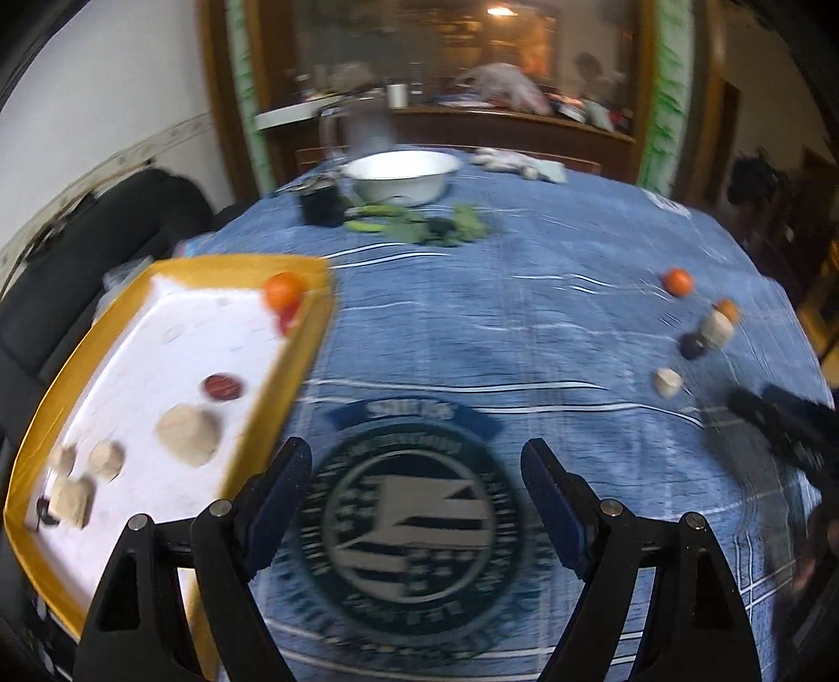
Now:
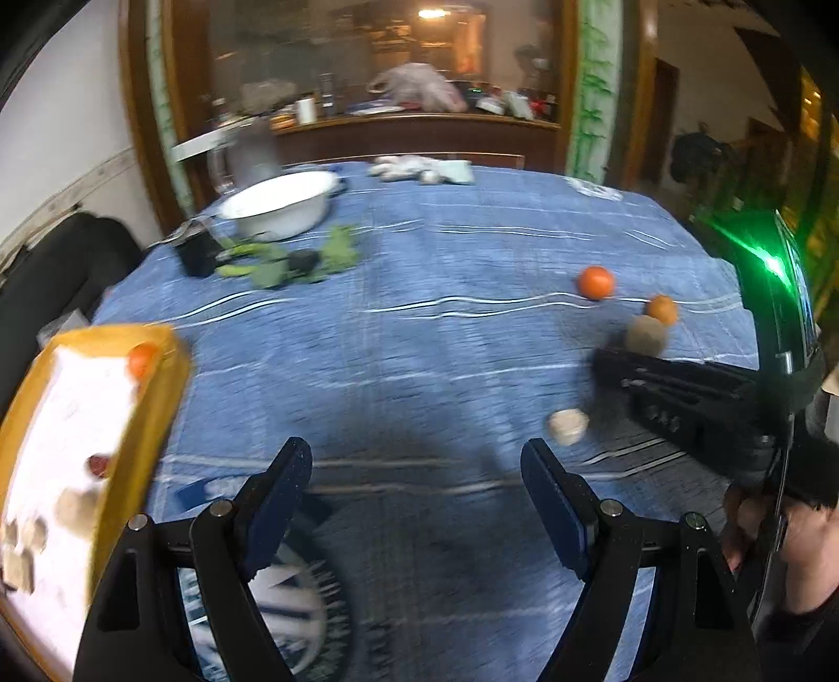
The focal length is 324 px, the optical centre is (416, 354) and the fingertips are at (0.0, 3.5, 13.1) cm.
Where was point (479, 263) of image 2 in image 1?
[590, 251]
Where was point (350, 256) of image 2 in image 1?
[482, 229]
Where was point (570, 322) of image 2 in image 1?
[661, 308]
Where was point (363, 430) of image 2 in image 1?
[524, 365]
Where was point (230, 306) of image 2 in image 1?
[372, 254]
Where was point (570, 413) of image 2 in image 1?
[672, 369]
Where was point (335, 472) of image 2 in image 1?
[501, 396]
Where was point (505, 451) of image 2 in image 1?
[631, 390]
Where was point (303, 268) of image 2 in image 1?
[441, 233]
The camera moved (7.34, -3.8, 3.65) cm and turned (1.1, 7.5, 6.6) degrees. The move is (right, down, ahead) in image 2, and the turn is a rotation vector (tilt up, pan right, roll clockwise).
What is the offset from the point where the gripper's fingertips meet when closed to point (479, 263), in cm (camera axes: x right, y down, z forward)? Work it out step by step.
Match in image 1: (590, 251)
Lens distortion: too large to triangulate
Depth by eye: about 29.1 cm
Right of the camera: about 5.9 cm
Down from the camera: about -8.6 cm
Offset = (right, down, depth) - fingertips = (5.9, -8.6, 29.1) - (0.0, 3.5, 13.1) = (5.9, -12.1, 16.0) cm
Is that point where the fingertips would close? no
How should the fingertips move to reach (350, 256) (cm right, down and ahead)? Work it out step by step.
Match in image 1: (482, 229)
Lens distortion: too large to triangulate
Depth by eye: about 29.3 cm
Right of the camera: about -6.2 cm
Down from the camera: about -9.4 cm
Offset = (right, down, depth) - fingertips = (-6.2, -9.4, 29.3) - (0.0, 3.5, 13.1) = (-6.2, -12.9, 16.2) cm
Is that point where the fingertips would close? no
